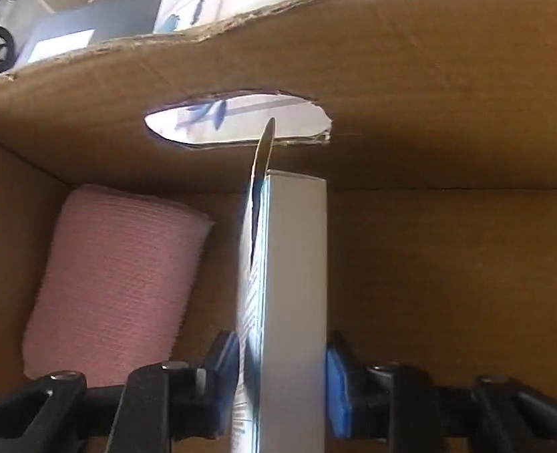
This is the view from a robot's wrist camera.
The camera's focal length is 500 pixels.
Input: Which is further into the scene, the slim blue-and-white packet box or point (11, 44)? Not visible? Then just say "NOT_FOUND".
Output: Point (11, 44).
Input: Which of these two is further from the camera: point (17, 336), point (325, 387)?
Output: Point (17, 336).
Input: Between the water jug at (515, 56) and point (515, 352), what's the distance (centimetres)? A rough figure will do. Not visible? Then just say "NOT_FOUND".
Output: NOT_FOUND
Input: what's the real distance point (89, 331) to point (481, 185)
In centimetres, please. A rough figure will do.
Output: 19 cm.
